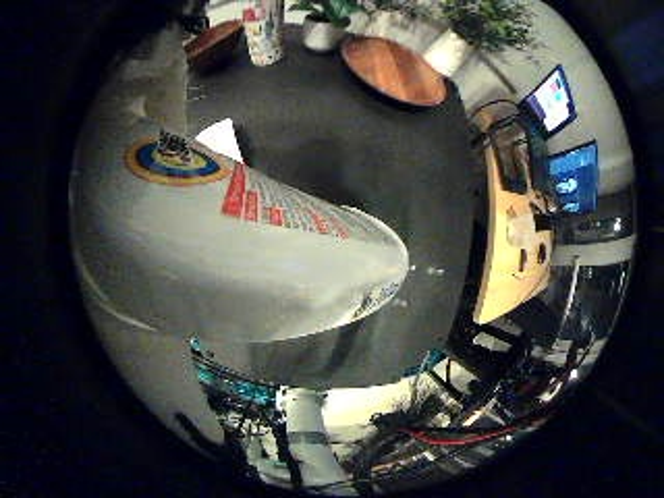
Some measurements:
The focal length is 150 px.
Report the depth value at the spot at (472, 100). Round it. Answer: I'd say 44 centimeters.
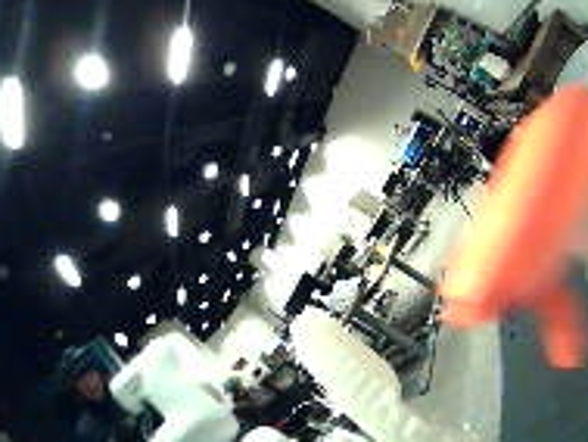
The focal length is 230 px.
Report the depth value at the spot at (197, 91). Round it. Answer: I'd say 324 centimeters.
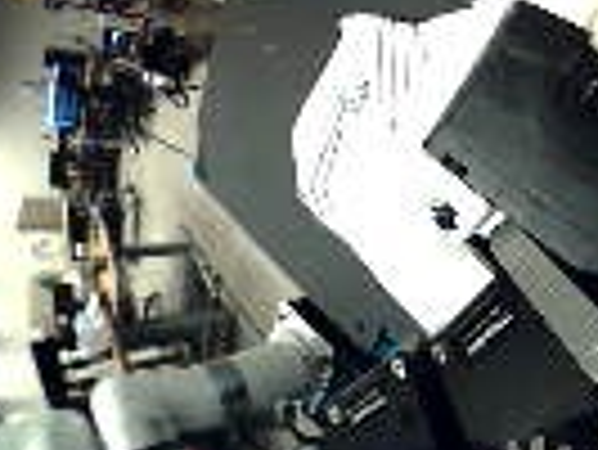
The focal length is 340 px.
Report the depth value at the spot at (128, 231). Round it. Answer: I'd say 455 centimeters.
